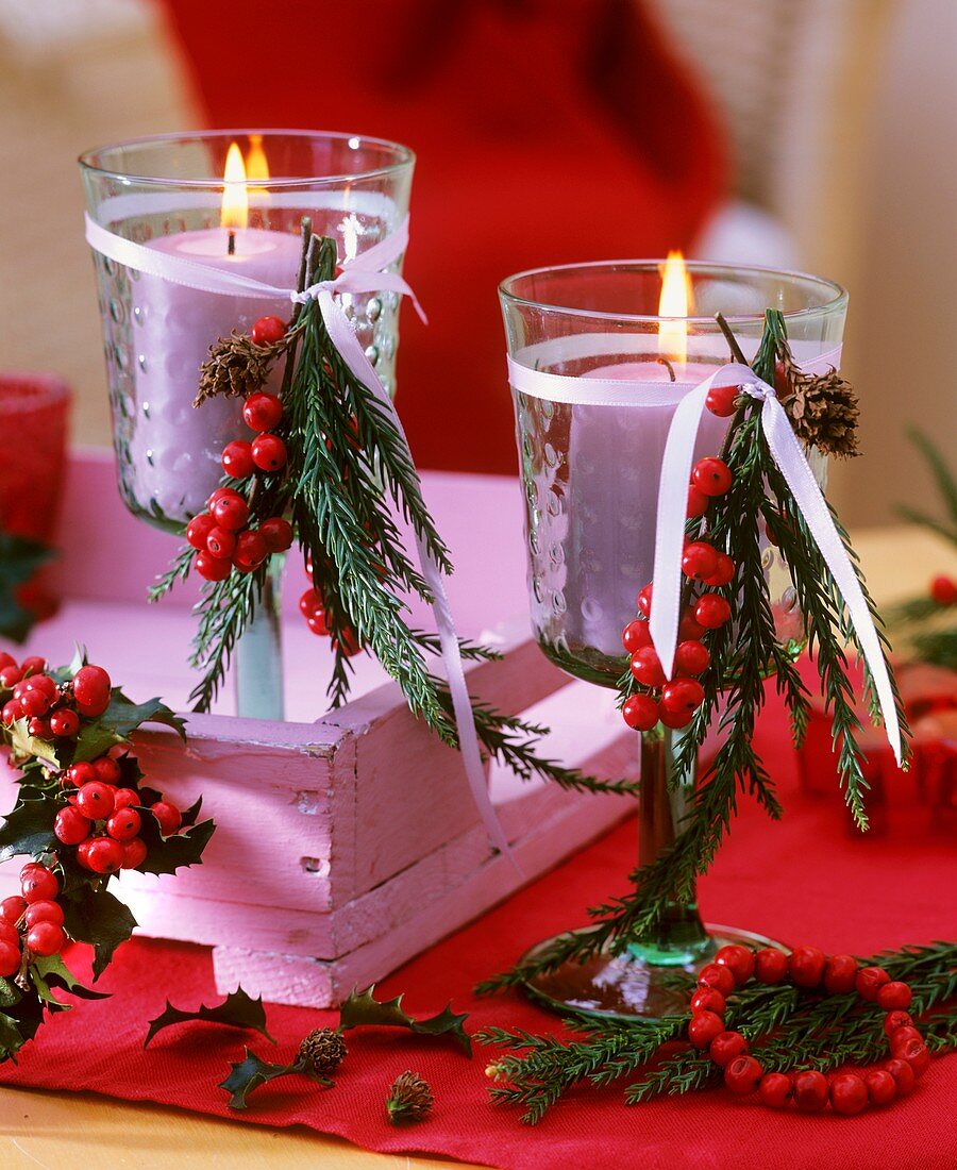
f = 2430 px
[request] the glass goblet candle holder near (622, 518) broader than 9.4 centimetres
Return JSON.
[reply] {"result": false}
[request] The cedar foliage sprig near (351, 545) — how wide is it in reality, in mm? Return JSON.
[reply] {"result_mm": 70}
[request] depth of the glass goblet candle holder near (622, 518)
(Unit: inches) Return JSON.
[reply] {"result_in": 22.1}
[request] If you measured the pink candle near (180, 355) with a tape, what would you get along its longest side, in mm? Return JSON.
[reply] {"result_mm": 73}
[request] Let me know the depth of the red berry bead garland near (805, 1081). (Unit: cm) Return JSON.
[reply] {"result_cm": 53.6}
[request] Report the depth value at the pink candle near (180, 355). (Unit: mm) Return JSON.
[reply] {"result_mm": 616}
